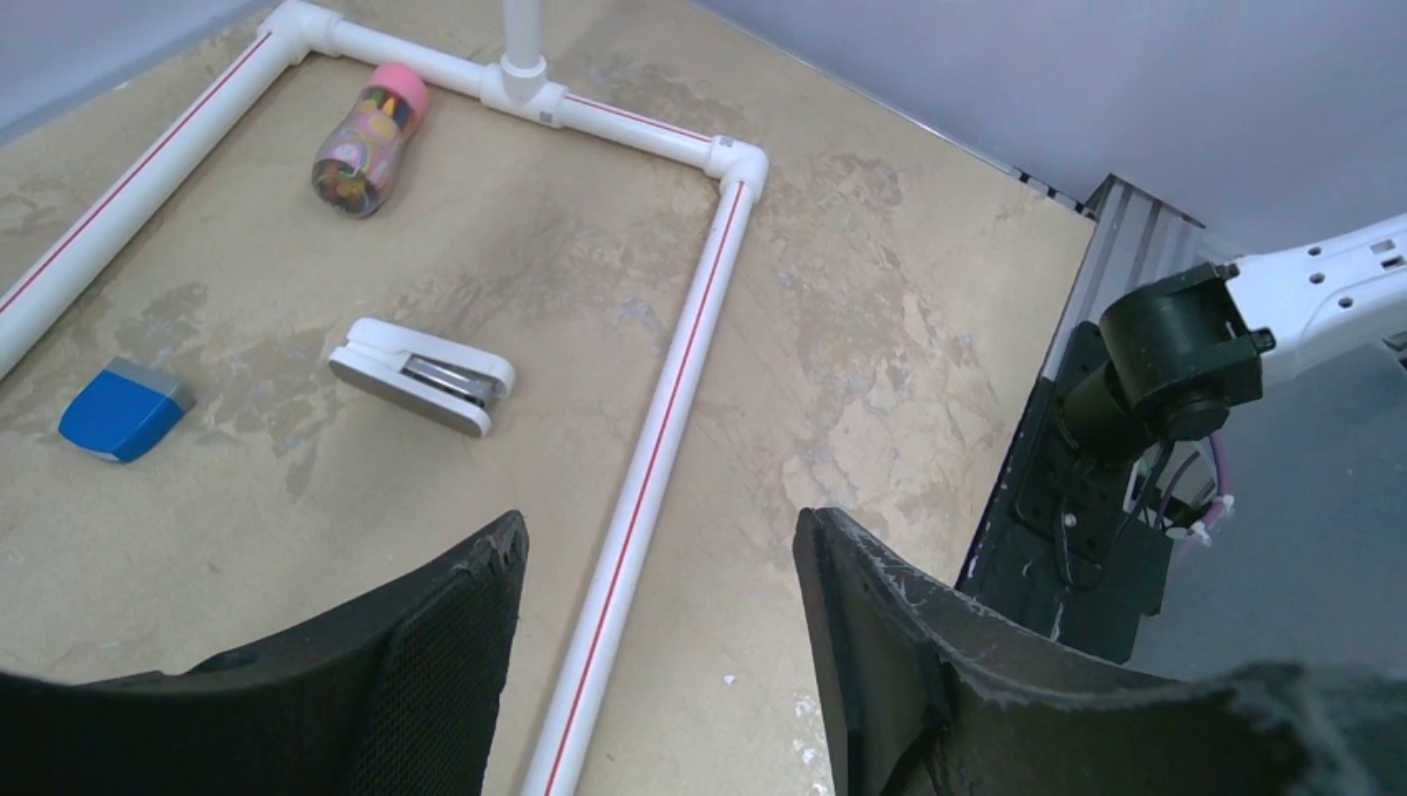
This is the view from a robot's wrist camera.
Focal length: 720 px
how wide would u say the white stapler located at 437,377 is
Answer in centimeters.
around 4.6 cm
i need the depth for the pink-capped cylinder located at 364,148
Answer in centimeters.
around 47.8 cm
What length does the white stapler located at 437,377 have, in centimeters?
around 9.5 cm
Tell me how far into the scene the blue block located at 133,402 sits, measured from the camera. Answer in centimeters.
around 39.2 cm
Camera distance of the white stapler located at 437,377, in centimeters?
around 42.7 cm
